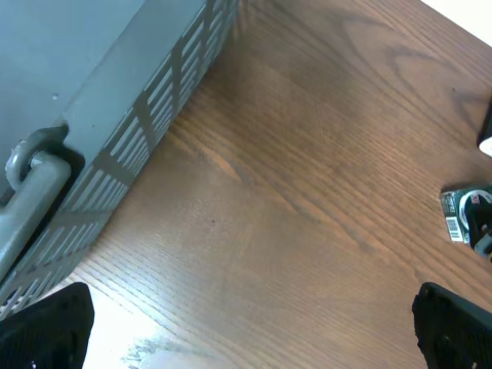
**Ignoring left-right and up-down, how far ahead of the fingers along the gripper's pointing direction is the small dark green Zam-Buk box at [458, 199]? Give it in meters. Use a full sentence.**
The approach-axis offset between the TCP and the small dark green Zam-Buk box at [458, 199] is 0.288 m.

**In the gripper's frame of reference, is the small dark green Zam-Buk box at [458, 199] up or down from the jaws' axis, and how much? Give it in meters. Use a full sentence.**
In the end effector's frame, the vertical correction needed to align with the small dark green Zam-Buk box at [458, 199] is 0.123 m down.

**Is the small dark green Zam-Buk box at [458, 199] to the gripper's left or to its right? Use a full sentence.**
Relative to the gripper, the small dark green Zam-Buk box at [458, 199] is on the right.

